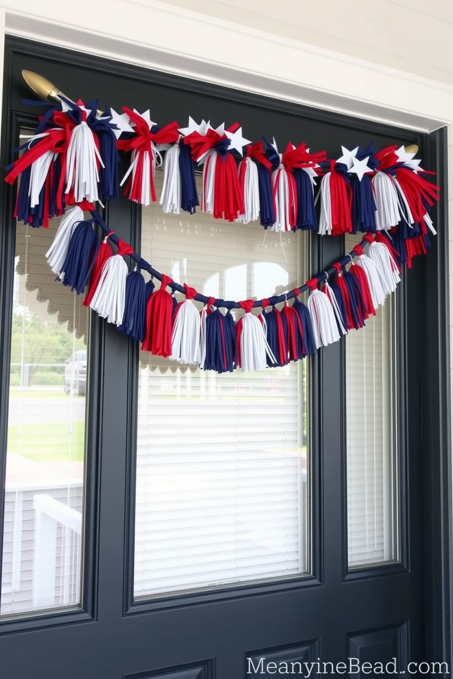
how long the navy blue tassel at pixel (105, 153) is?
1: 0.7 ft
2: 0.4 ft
1: 0.7 ft
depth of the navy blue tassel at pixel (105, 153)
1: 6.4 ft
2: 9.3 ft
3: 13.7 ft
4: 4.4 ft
1: 6.4 ft
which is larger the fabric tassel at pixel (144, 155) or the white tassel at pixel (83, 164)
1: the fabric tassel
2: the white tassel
1: the fabric tassel
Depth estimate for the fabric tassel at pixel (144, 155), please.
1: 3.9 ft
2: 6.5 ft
2: 6.5 ft
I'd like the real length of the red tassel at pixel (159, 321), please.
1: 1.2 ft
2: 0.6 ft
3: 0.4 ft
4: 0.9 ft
2: 0.6 ft
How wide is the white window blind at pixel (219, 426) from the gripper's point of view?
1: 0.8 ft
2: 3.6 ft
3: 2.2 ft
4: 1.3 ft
4: 1.3 ft
